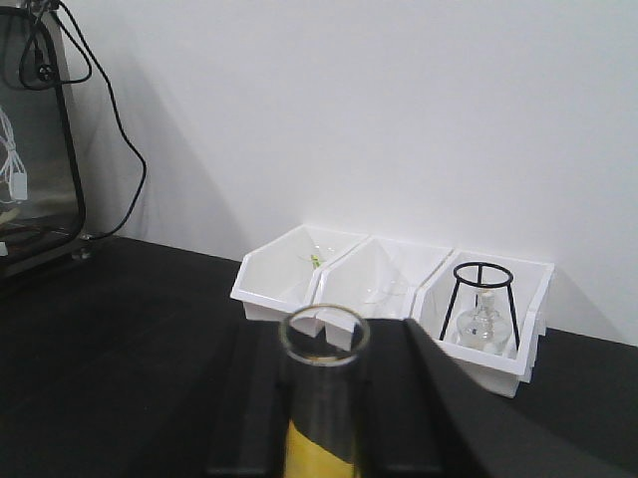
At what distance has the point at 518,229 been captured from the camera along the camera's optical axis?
2.537ft

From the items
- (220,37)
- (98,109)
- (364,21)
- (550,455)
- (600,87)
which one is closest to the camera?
(550,455)

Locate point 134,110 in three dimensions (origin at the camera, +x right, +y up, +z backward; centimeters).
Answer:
(-42.3, 25.7, -113.2)

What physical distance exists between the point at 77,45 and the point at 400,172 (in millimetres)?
770

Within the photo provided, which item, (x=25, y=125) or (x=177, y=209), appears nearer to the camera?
(x=25, y=125)

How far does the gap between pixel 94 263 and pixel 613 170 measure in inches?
41.02

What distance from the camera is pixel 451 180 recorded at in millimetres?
805

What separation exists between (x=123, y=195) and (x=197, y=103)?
36.9 cm

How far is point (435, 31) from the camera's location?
2.460 ft

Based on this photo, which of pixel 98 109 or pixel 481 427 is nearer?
pixel 481 427

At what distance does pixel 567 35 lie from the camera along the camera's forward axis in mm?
666

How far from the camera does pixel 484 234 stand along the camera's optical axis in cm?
80.3

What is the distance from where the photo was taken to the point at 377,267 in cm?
89.0

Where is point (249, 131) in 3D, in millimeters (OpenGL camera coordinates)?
(-138, 181, -986)

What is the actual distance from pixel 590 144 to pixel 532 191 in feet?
0.329

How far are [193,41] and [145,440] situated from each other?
2.439ft

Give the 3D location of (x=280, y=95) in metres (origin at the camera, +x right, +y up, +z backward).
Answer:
(-0.072, 0.238, -0.923)

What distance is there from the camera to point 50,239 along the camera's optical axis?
3.579 ft

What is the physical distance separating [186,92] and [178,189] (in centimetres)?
22.7

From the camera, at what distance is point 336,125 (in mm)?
883

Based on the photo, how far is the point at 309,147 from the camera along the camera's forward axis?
3.037ft

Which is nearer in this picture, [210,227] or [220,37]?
[220,37]

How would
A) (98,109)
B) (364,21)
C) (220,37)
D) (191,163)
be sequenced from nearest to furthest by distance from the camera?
(364,21) → (220,37) → (191,163) → (98,109)
